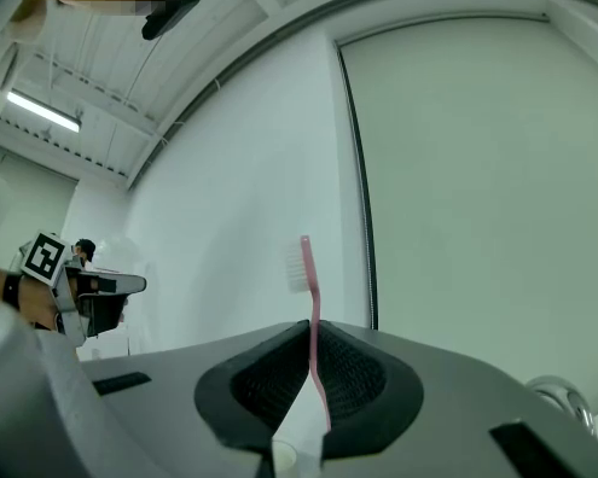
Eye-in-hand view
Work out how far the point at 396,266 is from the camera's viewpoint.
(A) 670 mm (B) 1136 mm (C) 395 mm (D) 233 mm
C
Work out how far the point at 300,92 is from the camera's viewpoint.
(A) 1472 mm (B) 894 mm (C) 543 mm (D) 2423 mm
C
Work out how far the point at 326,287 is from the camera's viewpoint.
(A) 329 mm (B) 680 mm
A
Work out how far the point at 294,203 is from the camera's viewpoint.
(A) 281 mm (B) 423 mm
B
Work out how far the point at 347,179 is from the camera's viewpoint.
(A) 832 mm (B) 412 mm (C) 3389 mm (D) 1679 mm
B
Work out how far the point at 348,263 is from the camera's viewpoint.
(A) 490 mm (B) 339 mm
B
